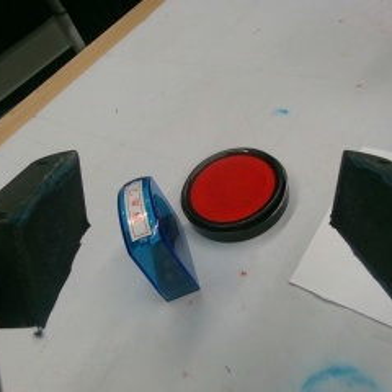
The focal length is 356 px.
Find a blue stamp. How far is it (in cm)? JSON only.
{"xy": [157, 237], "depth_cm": 16.7}
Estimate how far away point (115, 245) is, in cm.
24.3
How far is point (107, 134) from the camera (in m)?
0.330
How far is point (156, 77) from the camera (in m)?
0.368
